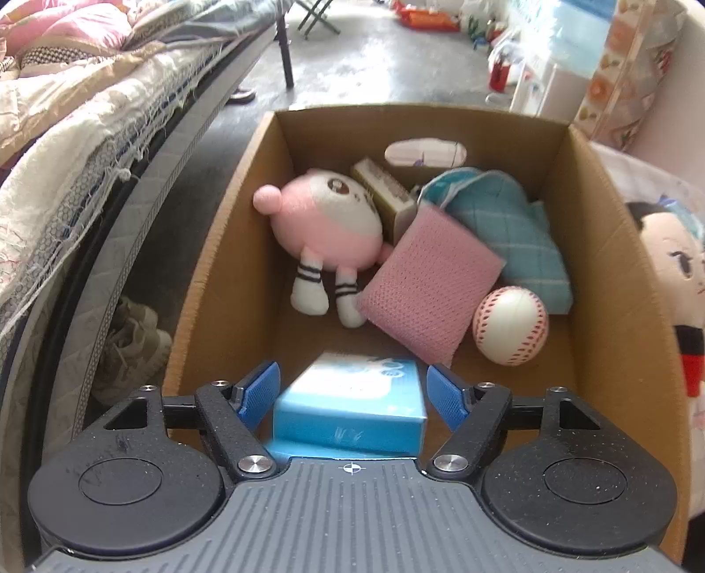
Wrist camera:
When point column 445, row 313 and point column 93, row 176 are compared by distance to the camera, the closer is point column 445, row 313.
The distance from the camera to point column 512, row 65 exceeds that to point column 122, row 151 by 29 inches.
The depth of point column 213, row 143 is 42 inches.
